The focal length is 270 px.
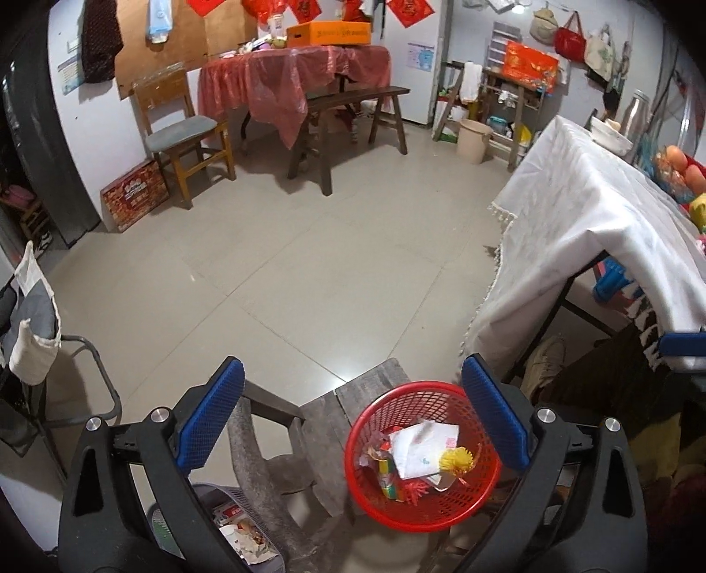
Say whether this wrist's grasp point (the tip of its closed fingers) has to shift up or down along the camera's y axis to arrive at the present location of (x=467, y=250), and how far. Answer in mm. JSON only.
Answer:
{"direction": "up", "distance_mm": 179}

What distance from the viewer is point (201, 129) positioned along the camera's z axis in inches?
41.84

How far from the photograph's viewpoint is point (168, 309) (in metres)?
0.89

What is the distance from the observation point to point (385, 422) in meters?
0.40

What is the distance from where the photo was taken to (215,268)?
3.376 ft

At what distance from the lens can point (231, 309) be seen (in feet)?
2.98

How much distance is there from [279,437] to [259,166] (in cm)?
157.6

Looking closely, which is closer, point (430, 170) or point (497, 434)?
point (497, 434)

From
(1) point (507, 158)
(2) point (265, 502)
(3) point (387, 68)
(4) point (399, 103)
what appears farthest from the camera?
(4) point (399, 103)

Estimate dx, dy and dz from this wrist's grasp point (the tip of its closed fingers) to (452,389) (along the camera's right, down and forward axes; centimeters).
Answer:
(13.2, 10.9, 19.8)

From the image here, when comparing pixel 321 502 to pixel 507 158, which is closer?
pixel 321 502

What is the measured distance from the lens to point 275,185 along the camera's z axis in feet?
4.69

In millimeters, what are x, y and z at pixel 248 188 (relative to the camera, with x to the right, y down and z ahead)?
(-608, -546, 1420)

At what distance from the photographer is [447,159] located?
1751 mm

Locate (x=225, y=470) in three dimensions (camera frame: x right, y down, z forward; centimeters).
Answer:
(-35.9, 52.6, 56.3)

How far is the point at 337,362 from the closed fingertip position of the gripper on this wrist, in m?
0.71

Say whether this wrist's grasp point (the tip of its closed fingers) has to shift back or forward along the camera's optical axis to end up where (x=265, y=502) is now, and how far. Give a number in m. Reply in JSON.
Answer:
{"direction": "forward", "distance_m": 0.051}

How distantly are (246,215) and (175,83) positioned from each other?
1.07 meters

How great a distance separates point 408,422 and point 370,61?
173.3 cm

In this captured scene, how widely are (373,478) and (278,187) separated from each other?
1.44m

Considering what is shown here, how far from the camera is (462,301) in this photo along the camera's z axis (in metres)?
0.96

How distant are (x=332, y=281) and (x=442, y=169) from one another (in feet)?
3.88

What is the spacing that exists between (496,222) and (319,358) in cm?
113.9

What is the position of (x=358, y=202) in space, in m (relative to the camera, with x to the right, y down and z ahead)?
(0.024, -0.407, 1.334)

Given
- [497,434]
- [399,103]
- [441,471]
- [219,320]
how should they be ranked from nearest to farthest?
[497,434]
[441,471]
[219,320]
[399,103]

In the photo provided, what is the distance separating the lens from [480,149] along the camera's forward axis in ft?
5.45

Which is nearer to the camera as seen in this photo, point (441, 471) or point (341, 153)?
point (441, 471)
